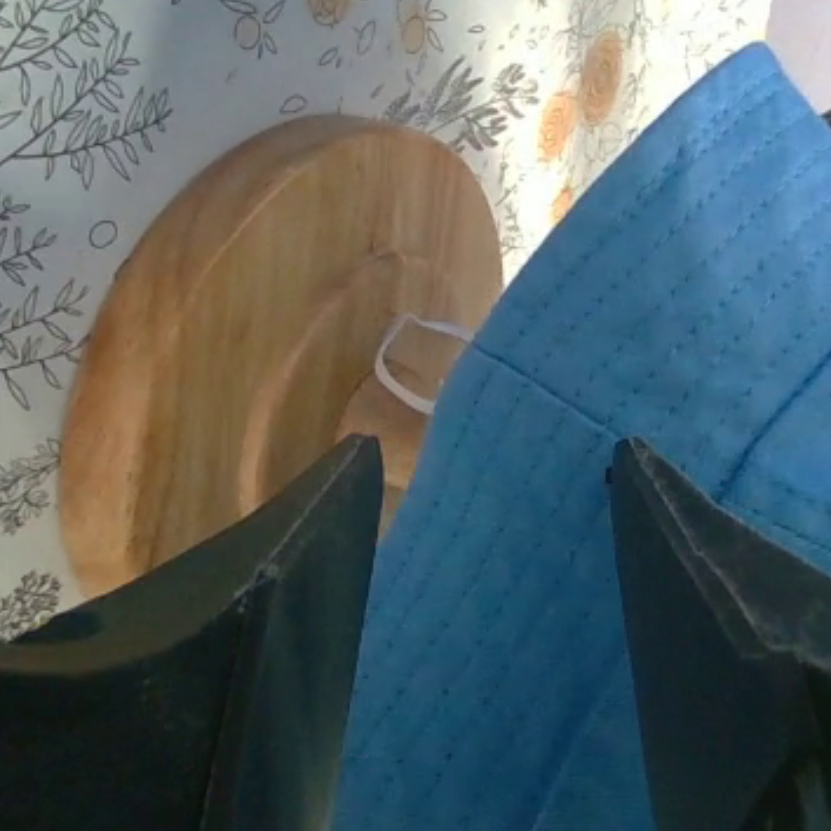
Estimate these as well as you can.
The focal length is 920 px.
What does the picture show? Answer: Two dark gripper fingers are at a stitched blue fabric item, probably a hat, beside a round wooden piece on a white cloth with a leaf and flower print.
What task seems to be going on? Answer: Picking up or placing a blue hat
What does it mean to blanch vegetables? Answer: Boil briefly, then chill in ice water
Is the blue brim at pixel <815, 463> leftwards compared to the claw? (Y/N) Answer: N
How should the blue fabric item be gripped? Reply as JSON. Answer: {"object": "blue fabric item", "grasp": "pinch the stitched edge between the fingers", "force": "gentle", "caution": "avoid snagging the white loop"}
